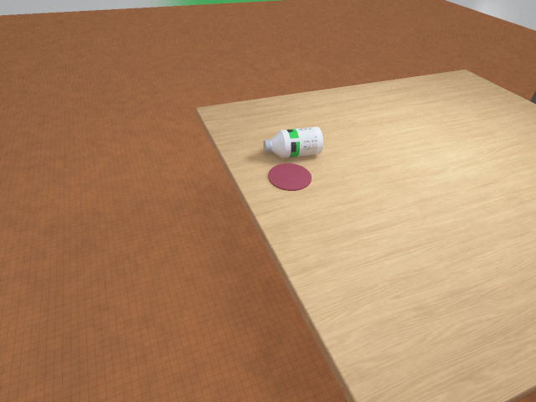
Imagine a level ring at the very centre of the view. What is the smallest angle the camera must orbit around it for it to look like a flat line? 41°
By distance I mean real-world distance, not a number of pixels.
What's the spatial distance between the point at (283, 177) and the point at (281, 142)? 8.8 cm
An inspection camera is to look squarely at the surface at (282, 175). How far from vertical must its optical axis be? 0°
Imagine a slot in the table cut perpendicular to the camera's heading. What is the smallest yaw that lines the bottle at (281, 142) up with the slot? 15°
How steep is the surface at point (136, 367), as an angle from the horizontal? 0°
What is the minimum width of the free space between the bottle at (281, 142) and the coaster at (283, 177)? 1.5 cm
